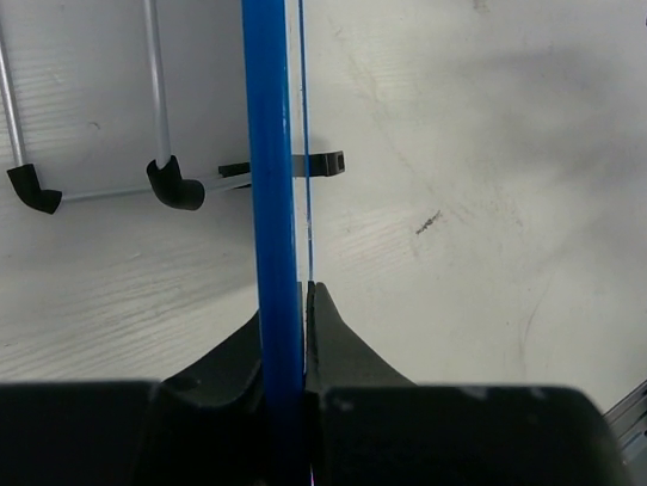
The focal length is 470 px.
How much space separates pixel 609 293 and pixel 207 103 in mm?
465

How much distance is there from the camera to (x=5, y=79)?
8.08 inches

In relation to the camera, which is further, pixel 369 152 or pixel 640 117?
pixel 640 117

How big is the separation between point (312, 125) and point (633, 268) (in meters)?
0.435

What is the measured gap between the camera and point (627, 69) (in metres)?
0.467

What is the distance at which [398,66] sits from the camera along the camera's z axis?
12.57 inches

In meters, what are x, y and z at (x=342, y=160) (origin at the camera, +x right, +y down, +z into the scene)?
(0.012, -0.051, 0.293)

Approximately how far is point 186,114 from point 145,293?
0.323 feet

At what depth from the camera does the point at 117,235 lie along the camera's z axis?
24.0 centimetres

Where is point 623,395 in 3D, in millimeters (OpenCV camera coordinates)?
(355, 180, 551)

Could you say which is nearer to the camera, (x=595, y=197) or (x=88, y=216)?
(x=88, y=216)

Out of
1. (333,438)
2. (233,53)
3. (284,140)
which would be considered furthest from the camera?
(233,53)

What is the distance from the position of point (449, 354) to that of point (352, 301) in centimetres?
11.3

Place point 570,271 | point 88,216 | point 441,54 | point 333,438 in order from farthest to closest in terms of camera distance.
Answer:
point 570,271
point 441,54
point 88,216
point 333,438

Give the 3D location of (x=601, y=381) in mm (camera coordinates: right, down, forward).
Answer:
(308, 154, 518)

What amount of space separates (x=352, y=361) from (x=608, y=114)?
48.7 cm

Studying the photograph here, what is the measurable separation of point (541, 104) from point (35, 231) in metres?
0.390

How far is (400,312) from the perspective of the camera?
34.9 cm

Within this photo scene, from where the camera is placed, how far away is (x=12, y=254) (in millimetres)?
218

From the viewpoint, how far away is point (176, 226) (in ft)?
0.837

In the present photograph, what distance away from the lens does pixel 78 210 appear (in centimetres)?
23.0

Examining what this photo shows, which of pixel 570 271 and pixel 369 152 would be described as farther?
pixel 570 271

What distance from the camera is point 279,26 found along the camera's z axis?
66 millimetres
